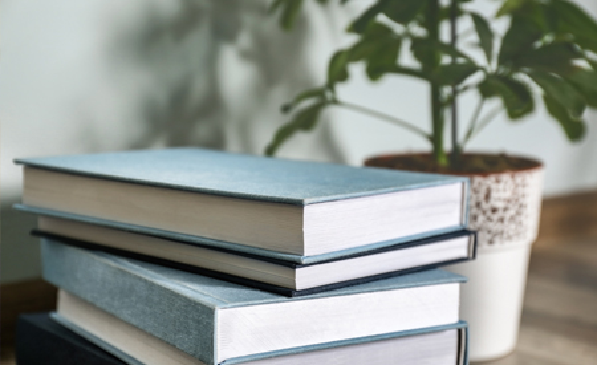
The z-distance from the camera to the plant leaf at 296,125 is 735 mm.
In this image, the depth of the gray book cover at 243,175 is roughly 585 mm.
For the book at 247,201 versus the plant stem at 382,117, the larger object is the book.
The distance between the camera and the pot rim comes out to 659 mm.
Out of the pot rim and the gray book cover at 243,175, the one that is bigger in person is the gray book cover.
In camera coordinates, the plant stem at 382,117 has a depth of 786 mm.
